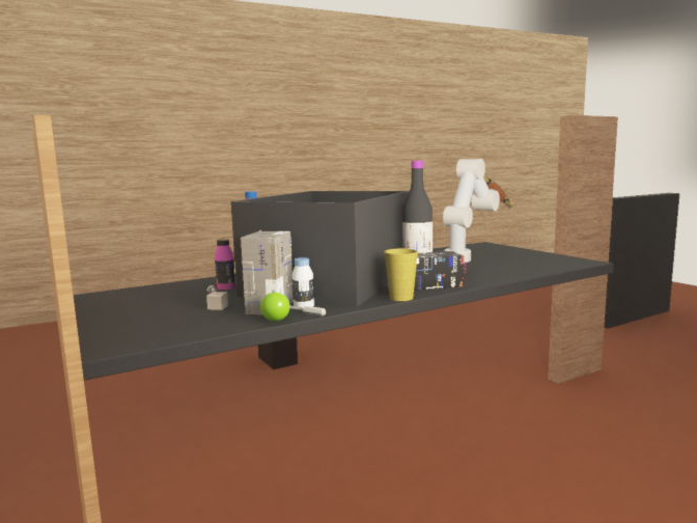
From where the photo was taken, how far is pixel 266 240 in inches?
41.92

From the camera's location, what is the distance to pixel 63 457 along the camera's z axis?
2.300 m

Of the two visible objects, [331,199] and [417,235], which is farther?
[331,199]

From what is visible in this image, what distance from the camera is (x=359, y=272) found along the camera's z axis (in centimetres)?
114.2

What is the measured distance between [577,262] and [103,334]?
1256mm

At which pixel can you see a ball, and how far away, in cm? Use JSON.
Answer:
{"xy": [275, 306], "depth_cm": 102.5}

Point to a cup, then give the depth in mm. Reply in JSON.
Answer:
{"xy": [400, 273], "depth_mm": 1158}

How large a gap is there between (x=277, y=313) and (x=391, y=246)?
16.38 inches

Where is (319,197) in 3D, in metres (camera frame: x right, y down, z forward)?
(-0.082, -0.186, 1.562)

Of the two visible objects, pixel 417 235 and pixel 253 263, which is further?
pixel 417 235

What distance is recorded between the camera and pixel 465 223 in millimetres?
1551

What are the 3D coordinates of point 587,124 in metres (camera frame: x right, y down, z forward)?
(1.195, -0.688, 2.635)

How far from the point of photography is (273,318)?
103.3 cm

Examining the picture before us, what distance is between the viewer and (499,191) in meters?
1.733

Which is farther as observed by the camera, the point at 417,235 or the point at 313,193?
the point at 313,193

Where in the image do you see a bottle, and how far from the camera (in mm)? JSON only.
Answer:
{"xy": [224, 266], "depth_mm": 1316}

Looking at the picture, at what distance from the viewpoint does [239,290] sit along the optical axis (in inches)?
49.18

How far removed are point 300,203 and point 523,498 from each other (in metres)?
1.432

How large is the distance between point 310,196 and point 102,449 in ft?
5.195

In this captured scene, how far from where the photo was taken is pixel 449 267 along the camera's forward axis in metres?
1.277
